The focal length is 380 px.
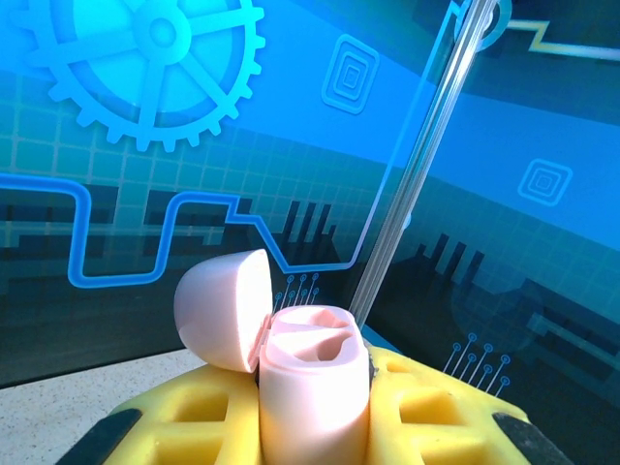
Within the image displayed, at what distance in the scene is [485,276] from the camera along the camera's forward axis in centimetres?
77.8

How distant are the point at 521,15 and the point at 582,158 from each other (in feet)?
1.017

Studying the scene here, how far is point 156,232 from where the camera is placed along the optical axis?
55.3cm

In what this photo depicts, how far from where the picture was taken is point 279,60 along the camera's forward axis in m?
0.564

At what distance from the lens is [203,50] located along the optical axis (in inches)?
19.23

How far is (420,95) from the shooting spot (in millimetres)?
804

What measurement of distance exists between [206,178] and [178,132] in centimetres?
8.3

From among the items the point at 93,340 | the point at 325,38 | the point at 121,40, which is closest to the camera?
the point at 121,40

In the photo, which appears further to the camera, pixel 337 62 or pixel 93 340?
pixel 337 62

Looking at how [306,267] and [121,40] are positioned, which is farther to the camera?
[306,267]

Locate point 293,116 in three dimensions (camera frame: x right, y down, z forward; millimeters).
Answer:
(-28, -190, 622)

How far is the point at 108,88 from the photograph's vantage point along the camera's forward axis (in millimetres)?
437

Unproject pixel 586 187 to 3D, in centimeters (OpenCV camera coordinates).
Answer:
(48.7, -7.8, 65.7)

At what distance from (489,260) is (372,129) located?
361mm

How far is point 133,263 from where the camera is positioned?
0.548 metres

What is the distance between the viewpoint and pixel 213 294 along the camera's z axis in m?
0.069

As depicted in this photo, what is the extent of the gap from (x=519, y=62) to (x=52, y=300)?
2.951 feet

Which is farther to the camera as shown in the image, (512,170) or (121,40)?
(512,170)

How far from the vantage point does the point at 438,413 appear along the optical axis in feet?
0.221

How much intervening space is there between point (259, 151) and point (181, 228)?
0.564 ft

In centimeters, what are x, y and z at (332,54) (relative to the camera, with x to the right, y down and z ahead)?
(3.8, -29.3, 62.0)

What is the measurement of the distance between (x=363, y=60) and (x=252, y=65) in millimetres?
229

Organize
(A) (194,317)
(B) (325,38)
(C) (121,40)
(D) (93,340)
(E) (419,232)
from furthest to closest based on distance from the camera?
(E) (419,232), (B) (325,38), (D) (93,340), (C) (121,40), (A) (194,317)
